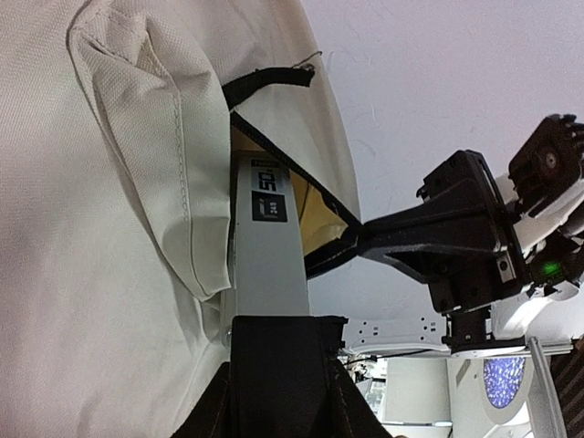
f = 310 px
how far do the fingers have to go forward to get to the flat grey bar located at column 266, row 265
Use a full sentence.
Projected onto the approach axis, the distance from the fingertips to the flat grey bar located at column 266, row 265 comes to 2.4 centimetres.
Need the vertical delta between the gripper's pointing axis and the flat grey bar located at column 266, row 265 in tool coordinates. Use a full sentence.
Looking through the wrist camera, the vertical separation between the gripper's forward line and the flat grey bar located at column 266, row 265 is 2.7 centimetres up.
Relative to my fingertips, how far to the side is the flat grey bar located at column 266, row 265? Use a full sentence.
The left/right displacement of the flat grey bar located at column 266, row 265 relative to the tool tip is 0.6 centimetres to the left.
